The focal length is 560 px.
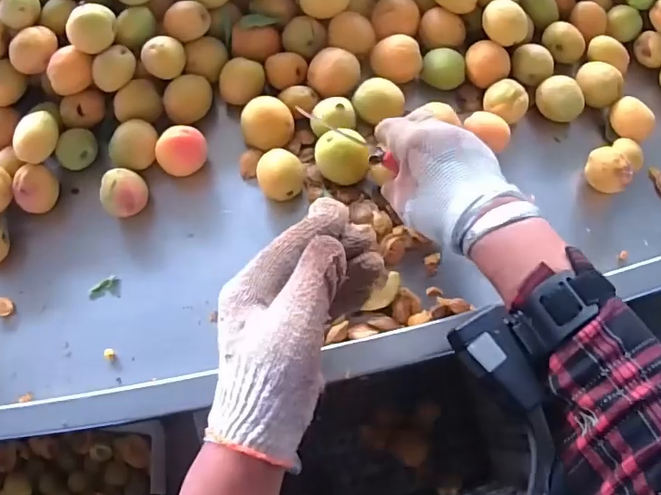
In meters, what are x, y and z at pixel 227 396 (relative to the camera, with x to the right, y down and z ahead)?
(-0.055, 0.080, 0.289)

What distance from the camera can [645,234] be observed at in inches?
19.28

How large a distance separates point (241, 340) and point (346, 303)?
9.9 centimetres

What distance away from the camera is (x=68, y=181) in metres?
0.508

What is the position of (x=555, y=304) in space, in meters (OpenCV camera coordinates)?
(0.135, 0.034, 0.316)

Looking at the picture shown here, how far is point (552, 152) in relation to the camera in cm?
52.3

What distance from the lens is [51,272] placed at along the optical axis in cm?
48.2

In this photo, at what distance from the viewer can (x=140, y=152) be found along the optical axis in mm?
475

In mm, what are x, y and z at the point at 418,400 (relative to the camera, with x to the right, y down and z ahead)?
(132, 229, 811)

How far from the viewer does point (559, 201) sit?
521 mm

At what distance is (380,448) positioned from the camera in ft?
2.569

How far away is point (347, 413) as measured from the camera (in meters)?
0.792

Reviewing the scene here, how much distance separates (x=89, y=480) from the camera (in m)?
0.719
